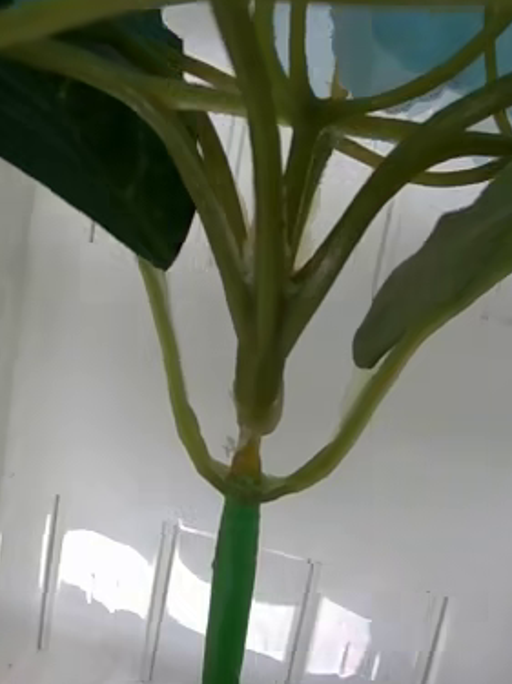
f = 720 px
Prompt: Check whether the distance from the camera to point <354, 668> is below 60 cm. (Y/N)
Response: Y

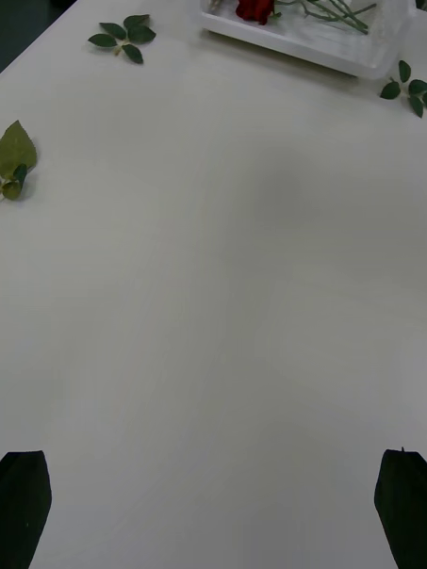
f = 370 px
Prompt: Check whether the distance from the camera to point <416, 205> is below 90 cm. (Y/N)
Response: Y

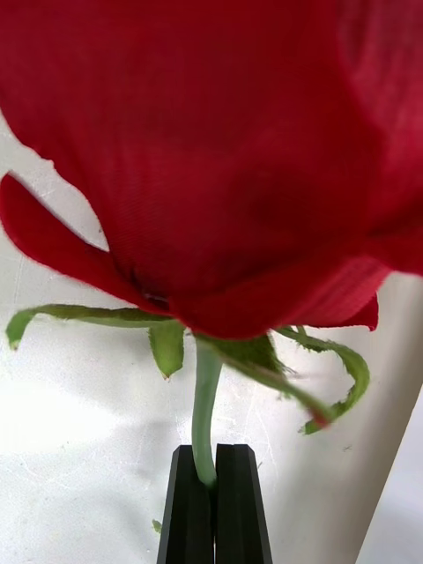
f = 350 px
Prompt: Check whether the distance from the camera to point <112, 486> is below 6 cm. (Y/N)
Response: N

